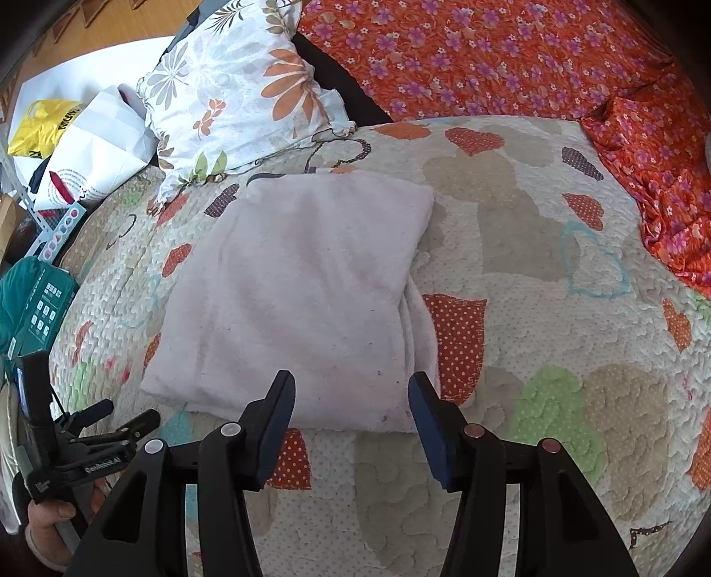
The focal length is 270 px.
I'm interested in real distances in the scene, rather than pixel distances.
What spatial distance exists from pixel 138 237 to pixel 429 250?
55.0cm

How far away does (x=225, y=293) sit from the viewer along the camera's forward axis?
0.182m

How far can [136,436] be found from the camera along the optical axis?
159 millimetres

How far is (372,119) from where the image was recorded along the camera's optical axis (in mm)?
431

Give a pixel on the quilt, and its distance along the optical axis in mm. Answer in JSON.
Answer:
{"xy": [533, 310], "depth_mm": 177}

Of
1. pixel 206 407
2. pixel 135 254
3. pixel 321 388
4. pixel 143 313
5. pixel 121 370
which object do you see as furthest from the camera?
pixel 135 254

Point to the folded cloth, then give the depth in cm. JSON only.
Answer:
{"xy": [301, 287], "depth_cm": 17.7}

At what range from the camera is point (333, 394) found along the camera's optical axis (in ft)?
0.451

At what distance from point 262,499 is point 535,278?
268mm

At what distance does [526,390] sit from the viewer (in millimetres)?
147

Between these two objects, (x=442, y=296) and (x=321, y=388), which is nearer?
(x=321, y=388)

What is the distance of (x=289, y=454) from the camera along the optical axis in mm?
158

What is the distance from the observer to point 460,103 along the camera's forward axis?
1.211 feet

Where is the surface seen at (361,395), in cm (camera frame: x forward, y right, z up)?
(13.7, 0.6, -4.7)

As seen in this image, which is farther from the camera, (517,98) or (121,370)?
(517,98)

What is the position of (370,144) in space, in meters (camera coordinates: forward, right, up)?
(0.350, 0.029, 0.236)

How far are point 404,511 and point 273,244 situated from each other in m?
0.202

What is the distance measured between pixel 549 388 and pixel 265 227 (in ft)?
0.802

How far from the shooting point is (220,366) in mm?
151
